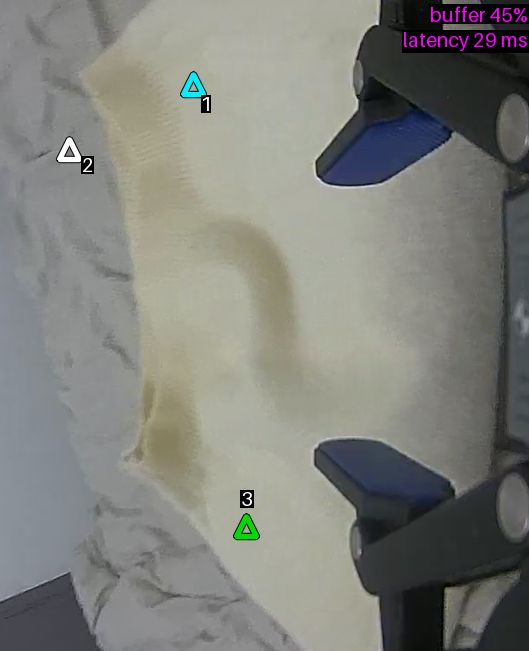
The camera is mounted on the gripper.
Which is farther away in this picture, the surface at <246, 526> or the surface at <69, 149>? the surface at <69, 149>
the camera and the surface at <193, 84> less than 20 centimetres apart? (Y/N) N
